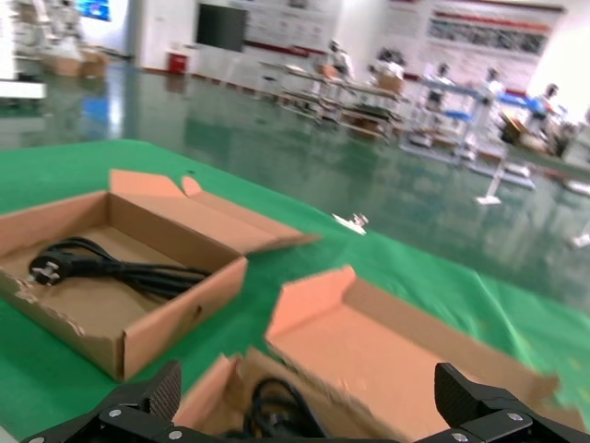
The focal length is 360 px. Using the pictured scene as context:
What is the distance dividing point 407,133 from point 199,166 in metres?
4.43

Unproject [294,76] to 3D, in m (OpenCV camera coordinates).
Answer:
(-0.036, -2.288, 5.603)

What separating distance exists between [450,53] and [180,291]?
16.606 ft

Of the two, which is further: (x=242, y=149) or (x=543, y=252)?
(x=242, y=149)

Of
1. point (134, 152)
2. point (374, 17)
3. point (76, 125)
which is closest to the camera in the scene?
point (134, 152)

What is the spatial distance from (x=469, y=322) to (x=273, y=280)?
0.872 feet

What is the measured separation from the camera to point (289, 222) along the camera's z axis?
25.78 inches

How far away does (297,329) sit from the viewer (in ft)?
1.21

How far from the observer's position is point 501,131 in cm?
297.1

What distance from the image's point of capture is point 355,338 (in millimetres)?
395

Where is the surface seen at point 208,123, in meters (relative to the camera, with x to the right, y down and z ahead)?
(-1.053, -1.197, 4.315)

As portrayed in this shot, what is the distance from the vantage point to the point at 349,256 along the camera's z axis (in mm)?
579

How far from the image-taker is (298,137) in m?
4.41

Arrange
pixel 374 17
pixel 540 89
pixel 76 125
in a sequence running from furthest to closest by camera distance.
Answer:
pixel 374 17
pixel 540 89
pixel 76 125

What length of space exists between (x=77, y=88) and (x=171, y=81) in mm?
1570

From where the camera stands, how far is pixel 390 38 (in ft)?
15.72

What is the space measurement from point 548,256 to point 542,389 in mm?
2747

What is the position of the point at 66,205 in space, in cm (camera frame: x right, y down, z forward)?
(-29.9, -2.3, 46.5)

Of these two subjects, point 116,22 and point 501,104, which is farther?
point 116,22

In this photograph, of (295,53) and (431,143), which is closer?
(431,143)

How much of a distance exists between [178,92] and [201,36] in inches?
56.27

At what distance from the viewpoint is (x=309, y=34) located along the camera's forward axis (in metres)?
5.34

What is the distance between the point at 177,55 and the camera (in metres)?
6.35
